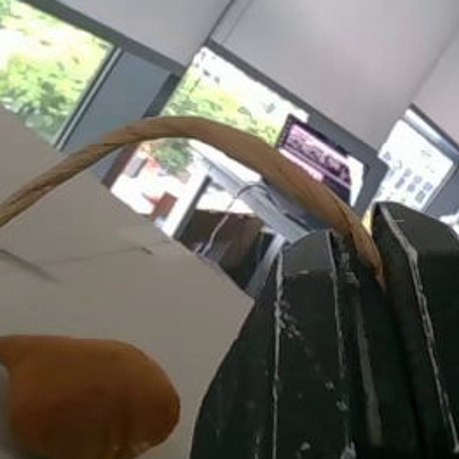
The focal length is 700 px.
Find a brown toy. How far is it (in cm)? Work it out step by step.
Location: (93, 404)
Edge pixels: (7, 403), (178, 403)
Size in pixels = 178 - 7 = 171 px
Actual size ≈ 8.1 cm
Distance from the camera = focal length × actual size / size in pixels = 700 × 8.1 / 171 = 33.2 cm
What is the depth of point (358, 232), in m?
0.085
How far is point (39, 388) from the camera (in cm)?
32.1
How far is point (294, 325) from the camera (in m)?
0.068
